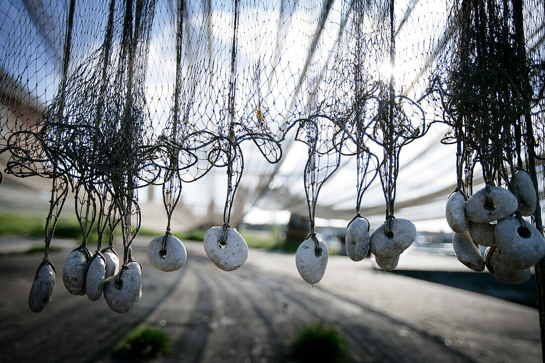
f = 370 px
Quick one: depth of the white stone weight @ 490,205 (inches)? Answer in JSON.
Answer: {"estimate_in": 17.1}
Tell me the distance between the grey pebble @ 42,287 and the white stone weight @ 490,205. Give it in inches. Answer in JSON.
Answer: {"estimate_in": 23.2}
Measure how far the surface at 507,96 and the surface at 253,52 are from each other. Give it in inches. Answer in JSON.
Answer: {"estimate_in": 13.9}
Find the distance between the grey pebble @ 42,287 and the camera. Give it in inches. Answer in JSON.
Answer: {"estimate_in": 19.7}
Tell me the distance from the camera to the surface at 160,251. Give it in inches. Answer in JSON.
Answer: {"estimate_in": 19.1}
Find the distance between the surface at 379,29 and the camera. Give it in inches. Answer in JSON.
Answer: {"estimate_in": 21.6}
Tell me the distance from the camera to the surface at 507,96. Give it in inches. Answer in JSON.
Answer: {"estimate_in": 19.2}
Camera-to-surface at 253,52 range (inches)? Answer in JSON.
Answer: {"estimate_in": 21.3}
